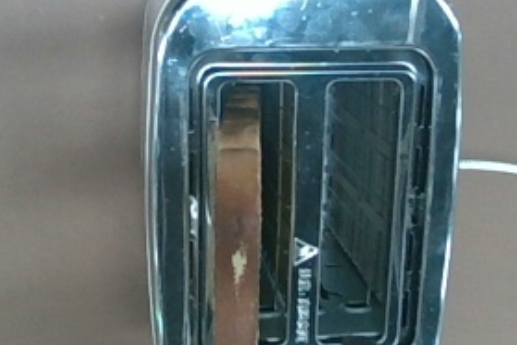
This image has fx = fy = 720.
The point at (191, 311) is 0.180 meters above the work surface.
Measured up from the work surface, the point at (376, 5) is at 0.185 meters.
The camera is 0.512 meters above the work surface.
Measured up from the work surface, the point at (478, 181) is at 0.000 meters.
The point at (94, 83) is 0.000 meters above the work surface.
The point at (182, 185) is 0.183 meters above the work surface.
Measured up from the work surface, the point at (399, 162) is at 0.178 meters.
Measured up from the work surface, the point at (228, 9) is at 0.184 meters.
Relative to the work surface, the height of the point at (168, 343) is 0.180 meters.
